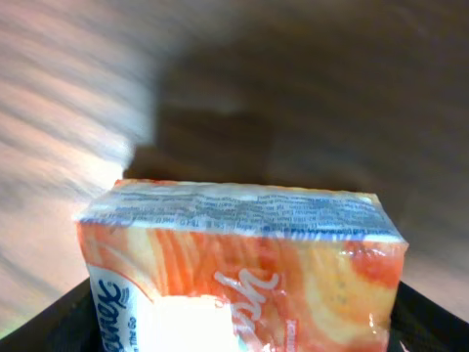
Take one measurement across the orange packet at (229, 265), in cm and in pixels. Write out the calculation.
Real size ≈ 6.4 cm
Endpoints: (87, 265), (402, 265)
Size in the image = 402 - 87 = 315 px
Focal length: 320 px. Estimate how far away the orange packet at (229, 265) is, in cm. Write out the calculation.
Depth = focal length × real size / size in the image = 320 × 6.4 / 315 = 6.5 cm
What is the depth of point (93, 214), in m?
0.065
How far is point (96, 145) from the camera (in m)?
0.094
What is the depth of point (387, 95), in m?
0.076
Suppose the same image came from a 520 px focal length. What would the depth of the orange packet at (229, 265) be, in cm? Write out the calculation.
Depth = focal length × real size / size in the image = 520 × 6.4 / 315 = 10.6 cm
